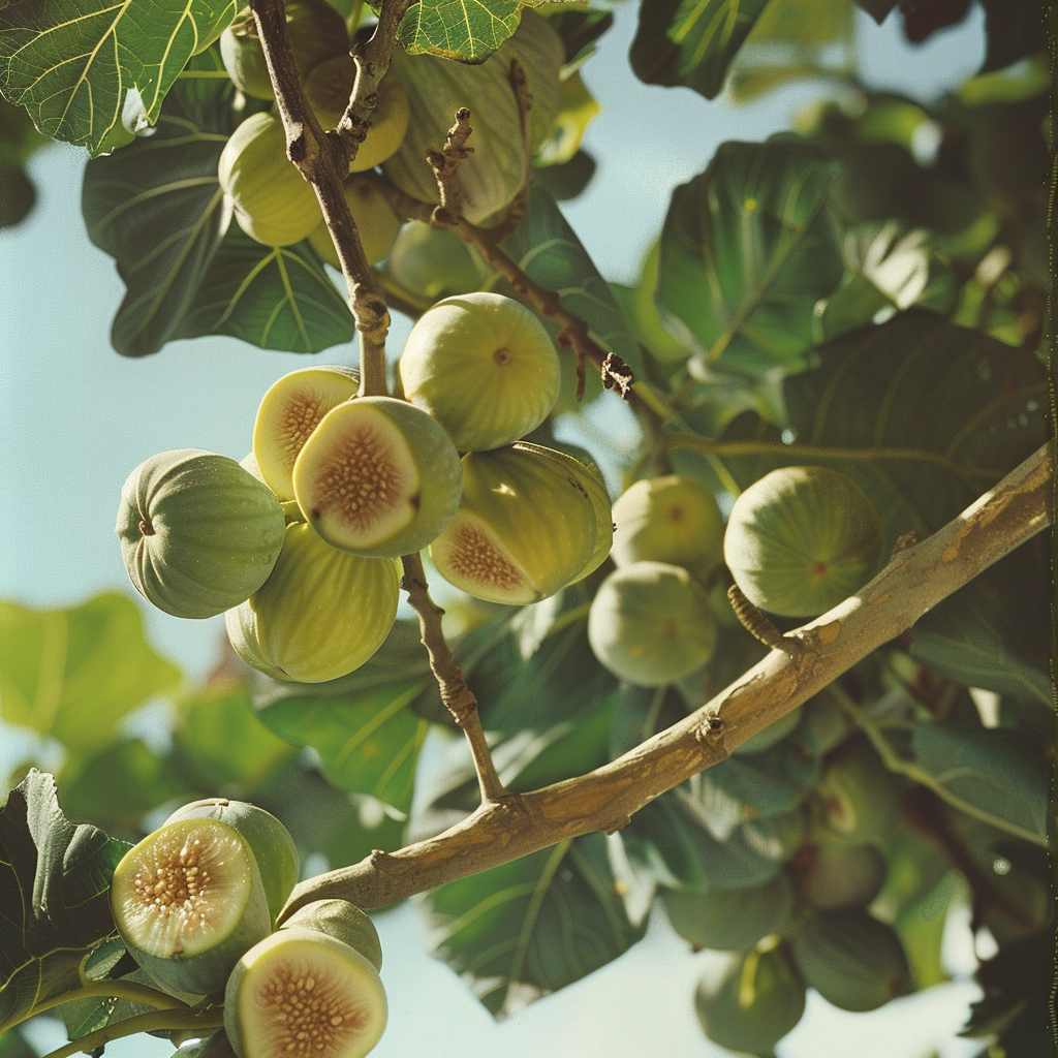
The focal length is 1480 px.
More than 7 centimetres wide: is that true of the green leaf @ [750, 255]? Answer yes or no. Yes
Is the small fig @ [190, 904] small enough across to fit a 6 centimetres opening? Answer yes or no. Yes
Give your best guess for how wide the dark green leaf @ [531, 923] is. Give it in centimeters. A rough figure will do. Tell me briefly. Best guess: 8 centimetres.
